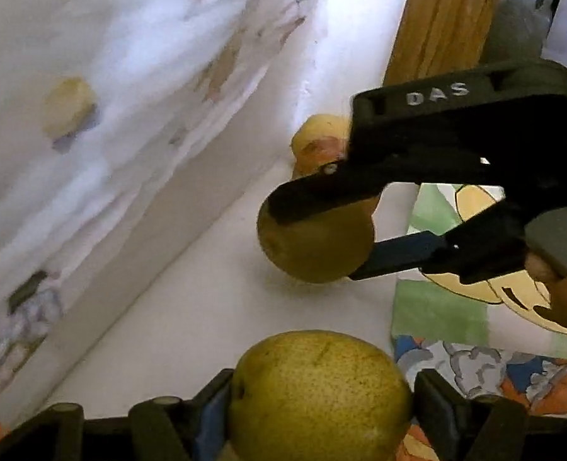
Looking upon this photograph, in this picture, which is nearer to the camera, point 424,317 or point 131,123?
point 131,123

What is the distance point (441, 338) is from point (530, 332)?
2.97 inches

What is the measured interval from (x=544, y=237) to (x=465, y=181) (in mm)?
38

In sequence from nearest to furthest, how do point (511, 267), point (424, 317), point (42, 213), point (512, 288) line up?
point (42, 213), point (511, 267), point (424, 317), point (512, 288)

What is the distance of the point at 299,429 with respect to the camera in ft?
0.368

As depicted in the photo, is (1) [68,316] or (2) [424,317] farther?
(2) [424,317]

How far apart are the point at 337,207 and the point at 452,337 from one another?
96mm

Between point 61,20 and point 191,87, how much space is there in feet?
0.186

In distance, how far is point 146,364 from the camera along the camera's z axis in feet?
0.604

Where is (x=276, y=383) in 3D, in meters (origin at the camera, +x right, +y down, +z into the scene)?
(-0.002, 0.040, 0.118)

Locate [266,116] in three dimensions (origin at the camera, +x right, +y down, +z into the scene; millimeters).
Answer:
(-13, -81, 329)

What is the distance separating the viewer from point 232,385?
129 millimetres

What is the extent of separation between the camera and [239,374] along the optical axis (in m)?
0.128

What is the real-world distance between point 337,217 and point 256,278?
6.2 cm

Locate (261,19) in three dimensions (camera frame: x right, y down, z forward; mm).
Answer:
(-11, -87, 181)

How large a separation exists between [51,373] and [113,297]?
0.047 m

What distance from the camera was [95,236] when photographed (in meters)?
0.125

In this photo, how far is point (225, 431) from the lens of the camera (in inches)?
4.80

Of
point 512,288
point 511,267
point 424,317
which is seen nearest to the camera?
point 511,267

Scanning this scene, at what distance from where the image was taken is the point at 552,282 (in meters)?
0.156

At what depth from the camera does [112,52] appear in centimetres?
11.0

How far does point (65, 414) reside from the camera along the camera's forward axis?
8.8 centimetres

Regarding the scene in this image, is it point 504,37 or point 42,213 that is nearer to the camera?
point 42,213
